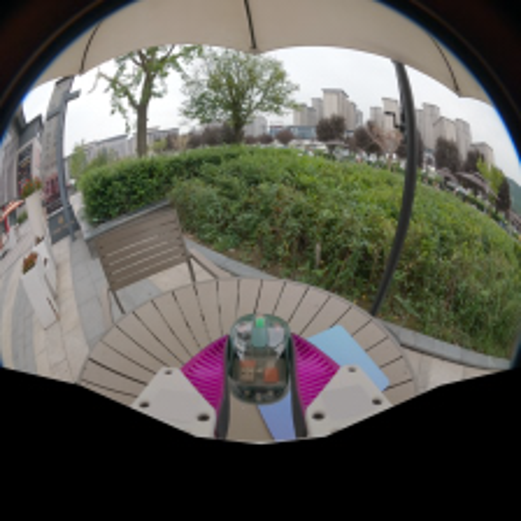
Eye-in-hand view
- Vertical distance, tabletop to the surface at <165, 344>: 0.0 cm.
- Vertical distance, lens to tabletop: 38.7 cm.
